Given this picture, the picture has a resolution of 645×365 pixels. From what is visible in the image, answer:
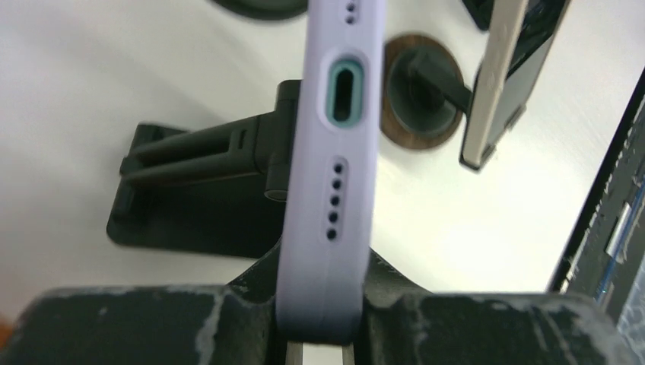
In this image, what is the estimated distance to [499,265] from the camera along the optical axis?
30.9 cm

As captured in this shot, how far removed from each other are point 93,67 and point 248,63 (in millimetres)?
84

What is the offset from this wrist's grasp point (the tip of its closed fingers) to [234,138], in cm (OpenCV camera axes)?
(-3.1, -3.5, -3.1)

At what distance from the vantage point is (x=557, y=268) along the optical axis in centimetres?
34.6

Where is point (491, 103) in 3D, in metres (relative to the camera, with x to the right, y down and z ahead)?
(0.086, -0.042, 0.171)

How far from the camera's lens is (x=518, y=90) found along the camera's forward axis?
0.193 m

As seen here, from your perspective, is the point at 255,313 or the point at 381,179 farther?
the point at 381,179

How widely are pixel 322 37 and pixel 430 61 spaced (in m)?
0.194

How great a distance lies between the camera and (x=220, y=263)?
0.680 feet

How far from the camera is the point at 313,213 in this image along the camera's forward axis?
2.45 inches

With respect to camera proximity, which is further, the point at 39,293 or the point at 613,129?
the point at 613,129

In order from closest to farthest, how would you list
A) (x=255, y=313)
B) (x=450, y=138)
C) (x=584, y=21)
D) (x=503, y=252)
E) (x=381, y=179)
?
(x=255, y=313)
(x=381, y=179)
(x=450, y=138)
(x=503, y=252)
(x=584, y=21)

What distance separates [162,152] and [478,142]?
0.585 feet

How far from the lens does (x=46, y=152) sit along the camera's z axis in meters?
0.170

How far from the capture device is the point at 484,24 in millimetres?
281

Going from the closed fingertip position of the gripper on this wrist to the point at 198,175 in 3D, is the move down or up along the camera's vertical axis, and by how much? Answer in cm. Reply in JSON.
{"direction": "up", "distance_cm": 2.2}

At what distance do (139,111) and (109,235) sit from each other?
0.071 metres

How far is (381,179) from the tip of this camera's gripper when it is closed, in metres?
0.114

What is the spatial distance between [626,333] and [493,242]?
0.259 meters

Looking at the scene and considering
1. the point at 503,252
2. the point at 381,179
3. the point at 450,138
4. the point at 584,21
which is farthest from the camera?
the point at 584,21

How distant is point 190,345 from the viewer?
0.030m

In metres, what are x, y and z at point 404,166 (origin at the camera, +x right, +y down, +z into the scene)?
(0.061, -0.014, 0.261)

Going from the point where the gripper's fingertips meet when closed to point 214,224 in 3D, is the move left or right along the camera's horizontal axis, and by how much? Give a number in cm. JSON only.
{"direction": "left", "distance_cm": 6.5}

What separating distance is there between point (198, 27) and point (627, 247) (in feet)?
1.675

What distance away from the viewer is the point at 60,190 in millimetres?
173

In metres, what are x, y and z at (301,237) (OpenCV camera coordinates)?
(-0.005, 0.010, 0.062)

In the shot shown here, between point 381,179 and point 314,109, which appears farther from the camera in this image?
point 381,179
